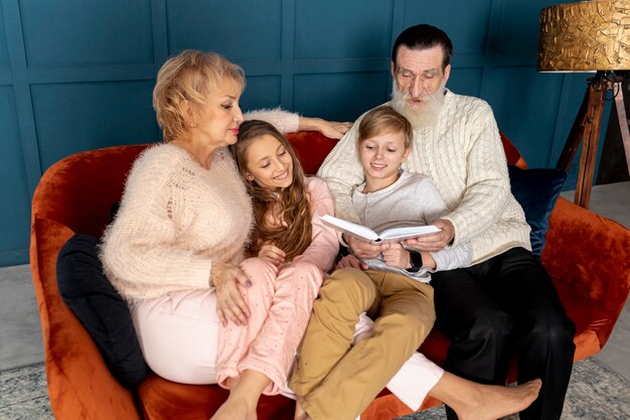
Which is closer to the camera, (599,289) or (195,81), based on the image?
(195,81)

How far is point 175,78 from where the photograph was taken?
1633 mm

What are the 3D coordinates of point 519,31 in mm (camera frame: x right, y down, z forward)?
(1435, -1248, 3820)

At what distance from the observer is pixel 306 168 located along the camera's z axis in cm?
228

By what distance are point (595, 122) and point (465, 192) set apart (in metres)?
1.18

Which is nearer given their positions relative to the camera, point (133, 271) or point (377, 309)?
point (133, 271)

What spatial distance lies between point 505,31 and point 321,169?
7.55ft

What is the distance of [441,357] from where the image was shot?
174 cm

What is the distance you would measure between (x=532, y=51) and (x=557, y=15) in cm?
140

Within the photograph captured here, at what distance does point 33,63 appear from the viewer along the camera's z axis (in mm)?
2723

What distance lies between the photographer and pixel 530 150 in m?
4.26

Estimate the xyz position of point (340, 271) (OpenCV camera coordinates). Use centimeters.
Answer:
(7, 18, 159)

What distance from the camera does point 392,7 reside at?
3.36 meters

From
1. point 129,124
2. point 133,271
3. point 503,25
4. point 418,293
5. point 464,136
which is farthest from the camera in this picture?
point 503,25

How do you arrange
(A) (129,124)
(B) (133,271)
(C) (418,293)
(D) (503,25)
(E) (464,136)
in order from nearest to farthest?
(B) (133,271) → (C) (418,293) → (E) (464,136) → (A) (129,124) → (D) (503,25)

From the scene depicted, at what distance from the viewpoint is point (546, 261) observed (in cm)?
226

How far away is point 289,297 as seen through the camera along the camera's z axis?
4.89ft

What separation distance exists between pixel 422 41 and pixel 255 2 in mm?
1323

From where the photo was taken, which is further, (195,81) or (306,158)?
(306,158)

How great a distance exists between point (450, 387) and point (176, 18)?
7.49 ft

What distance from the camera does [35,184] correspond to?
2914mm

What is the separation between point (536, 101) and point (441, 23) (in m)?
1.08

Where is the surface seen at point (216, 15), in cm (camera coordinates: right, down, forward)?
(-53, -105, 294)
